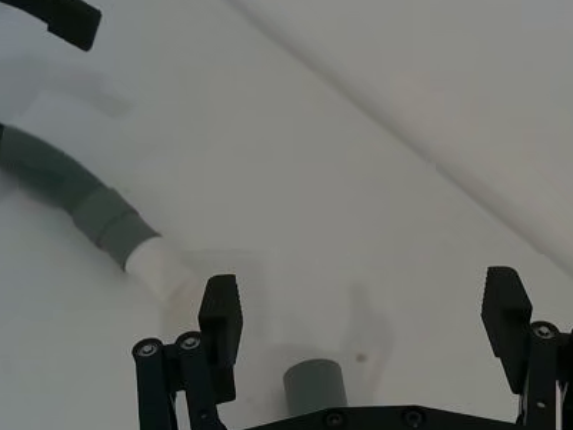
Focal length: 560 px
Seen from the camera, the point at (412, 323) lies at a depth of 31.4 cm.
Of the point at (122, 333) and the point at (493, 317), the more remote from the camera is the point at (122, 333).
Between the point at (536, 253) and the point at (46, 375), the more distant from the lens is the point at (536, 253).
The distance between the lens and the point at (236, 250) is 32.5 cm.
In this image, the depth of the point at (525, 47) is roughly 32.1 cm.
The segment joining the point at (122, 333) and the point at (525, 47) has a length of 27.2 cm.
